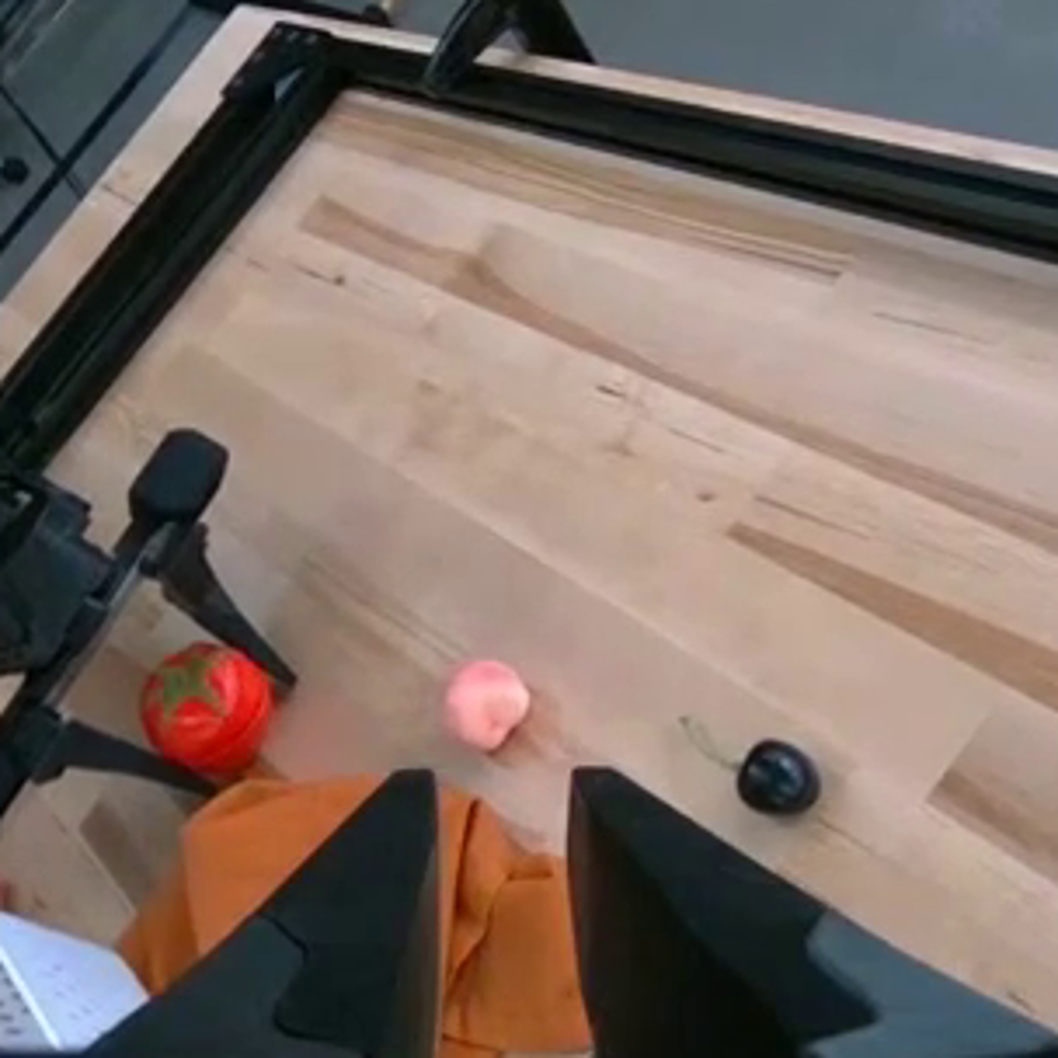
1. To stop the small pink fruit at (492,701) from being pushed sideways into the red tomato at (203,704), which side of the small pink fruit at (492,701) should a stopper go on, right or left, as the camera sees it?
left
2. Viewed from the camera, which direction does the red tomato at (203,704) move if it trades places with the small pink fruit at (492,701): left or right?
right
